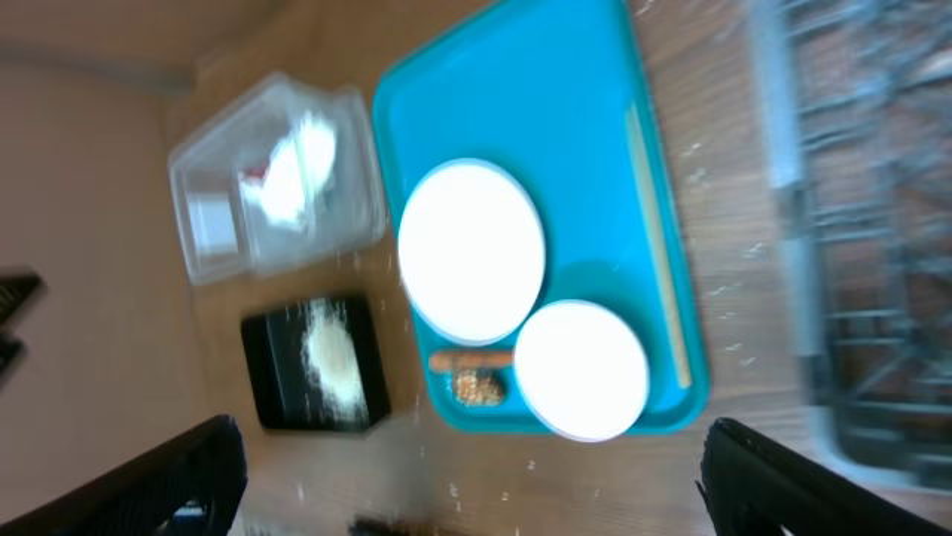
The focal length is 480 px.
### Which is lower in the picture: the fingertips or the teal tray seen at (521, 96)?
the fingertips

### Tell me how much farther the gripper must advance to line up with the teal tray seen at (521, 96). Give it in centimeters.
42.3 cm

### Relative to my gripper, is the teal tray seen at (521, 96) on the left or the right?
right

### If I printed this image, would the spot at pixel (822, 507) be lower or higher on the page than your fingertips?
lower

